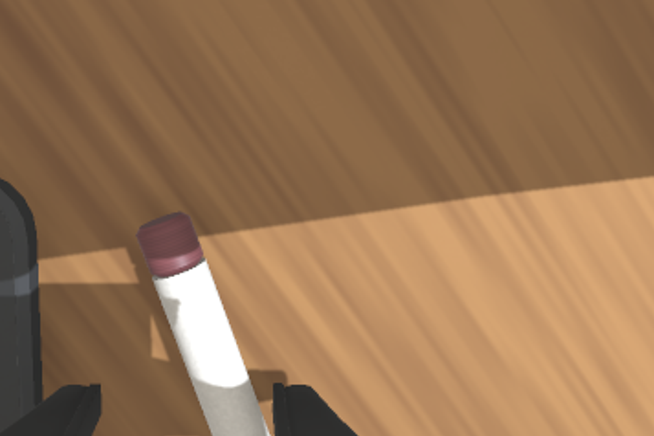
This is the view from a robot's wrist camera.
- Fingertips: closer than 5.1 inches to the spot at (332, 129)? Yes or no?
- Yes.
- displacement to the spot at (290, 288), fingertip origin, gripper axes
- It needs 0.7 inches right, 0.7 inches up and 0.2 inches forward.
